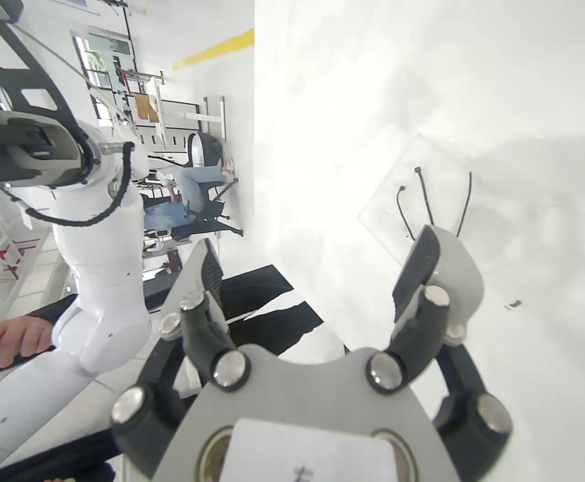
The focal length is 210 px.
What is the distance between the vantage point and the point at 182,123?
2.907 metres

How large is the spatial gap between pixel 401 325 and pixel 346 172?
0.699ft

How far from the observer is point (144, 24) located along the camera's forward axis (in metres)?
4.441

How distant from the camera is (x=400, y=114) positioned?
19.7 cm

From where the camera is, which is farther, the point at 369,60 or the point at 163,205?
the point at 163,205

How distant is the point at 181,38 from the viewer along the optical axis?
3042 mm

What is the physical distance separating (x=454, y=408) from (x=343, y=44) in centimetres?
31.7

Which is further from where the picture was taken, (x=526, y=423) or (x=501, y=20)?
(x=526, y=423)

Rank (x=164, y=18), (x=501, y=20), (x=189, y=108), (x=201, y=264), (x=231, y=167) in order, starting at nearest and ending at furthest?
(x=201, y=264) → (x=501, y=20) → (x=231, y=167) → (x=189, y=108) → (x=164, y=18)

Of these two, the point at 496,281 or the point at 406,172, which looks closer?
the point at 496,281

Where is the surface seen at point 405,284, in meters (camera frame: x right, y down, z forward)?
(0.041, 0.025, 0.087)

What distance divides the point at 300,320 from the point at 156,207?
6.751 feet

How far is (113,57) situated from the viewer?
4.669 metres

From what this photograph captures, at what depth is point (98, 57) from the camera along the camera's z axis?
14.782 feet

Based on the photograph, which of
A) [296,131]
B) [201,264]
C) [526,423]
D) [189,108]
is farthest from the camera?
[189,108]

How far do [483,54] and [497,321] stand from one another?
0.669 ft

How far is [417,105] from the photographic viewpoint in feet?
0.603

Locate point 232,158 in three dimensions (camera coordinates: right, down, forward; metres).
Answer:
(-0.932, -0.809, 2.448)

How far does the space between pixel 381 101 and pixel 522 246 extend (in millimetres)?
175

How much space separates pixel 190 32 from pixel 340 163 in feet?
12.780

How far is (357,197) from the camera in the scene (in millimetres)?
252

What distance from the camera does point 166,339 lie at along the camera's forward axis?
76 mm

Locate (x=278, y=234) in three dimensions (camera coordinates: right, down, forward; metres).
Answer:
(-0.066, 0.019, 0.430)
